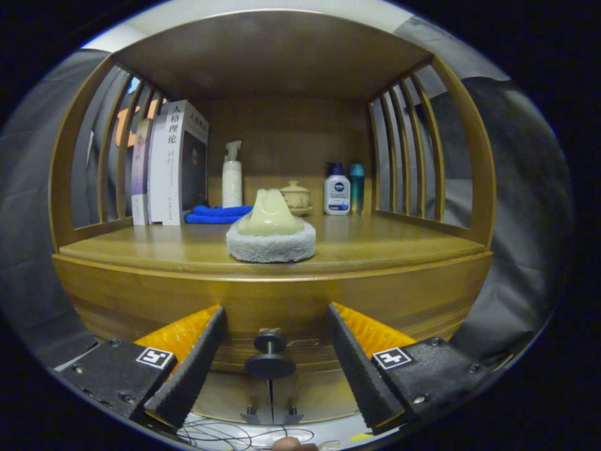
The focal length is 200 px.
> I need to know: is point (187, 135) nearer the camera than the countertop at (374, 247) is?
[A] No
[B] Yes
A
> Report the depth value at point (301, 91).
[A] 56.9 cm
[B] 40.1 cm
B
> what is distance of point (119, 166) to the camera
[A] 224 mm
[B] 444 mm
A
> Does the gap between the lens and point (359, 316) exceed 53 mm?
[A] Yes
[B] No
A
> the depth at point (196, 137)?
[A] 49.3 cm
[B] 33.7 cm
B
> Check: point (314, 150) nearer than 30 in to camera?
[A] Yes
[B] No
A
